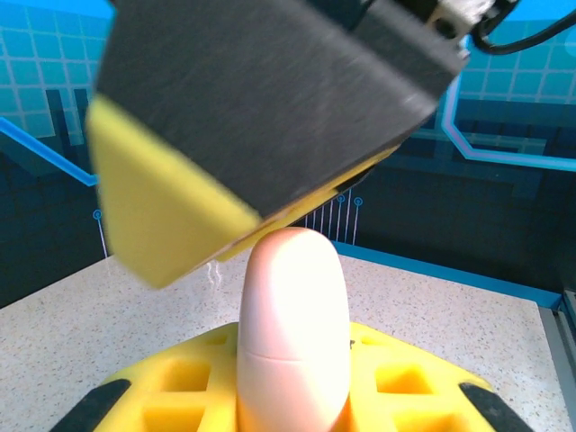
Q: Assess if the spot at pixel (29, 34) is at a larger distance from the camera than the case at (292, 315). (yes/no)
A: yes
Q: Of the spot at pixel (390, 65) and the spot at pixel (499, 207), which one is farther from the camera?
A: the spot at pixel (499, 207)
Q: Camera-to-spot at pixel (493, 92) range?
A: ~21.2 in
Q: Depth comparison between the spot at pixel (512, 129) and the spot at pixel (265, 274): which is farther?
A: the spot at pixel (512, 129)
Q: What is the Euclidean distance between the spot at pixel (512, 129) and the case at (292, 315)?
A: ~24.3 in
Q: distance between the spot at pixel (390, 65) and the spot at pixel (265, 274)?
A: ~1.7 in
